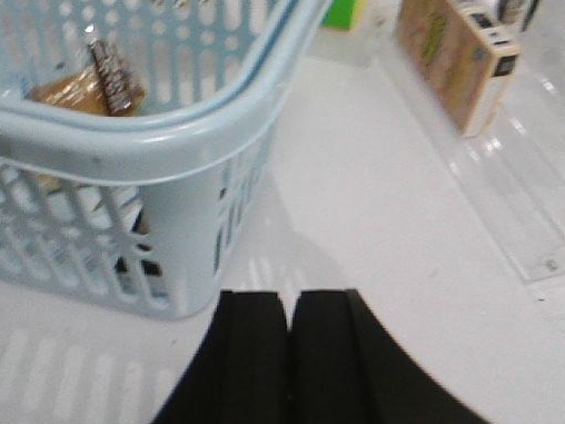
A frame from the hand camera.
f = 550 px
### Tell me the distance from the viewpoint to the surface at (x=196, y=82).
I'd estimate 42 cm.

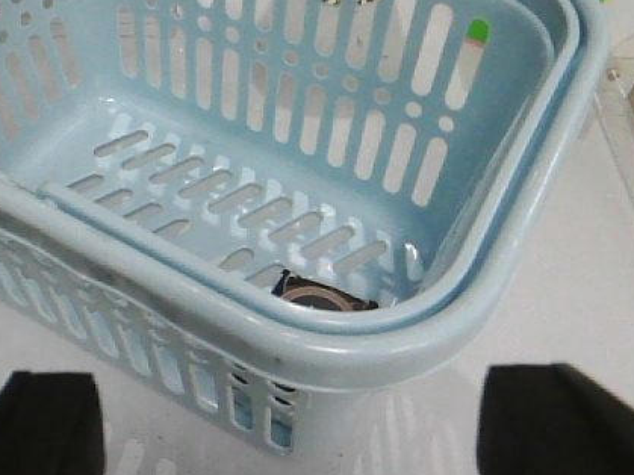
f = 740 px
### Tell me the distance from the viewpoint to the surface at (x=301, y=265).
I'd estimate 44 cm.

